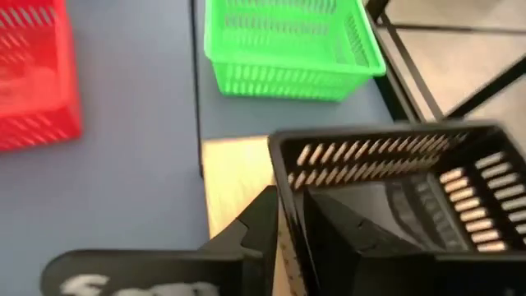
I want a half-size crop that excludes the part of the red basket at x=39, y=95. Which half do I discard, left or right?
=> left
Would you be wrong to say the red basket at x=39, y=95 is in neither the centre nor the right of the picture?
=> no
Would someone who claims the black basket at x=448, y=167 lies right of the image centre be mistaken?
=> no
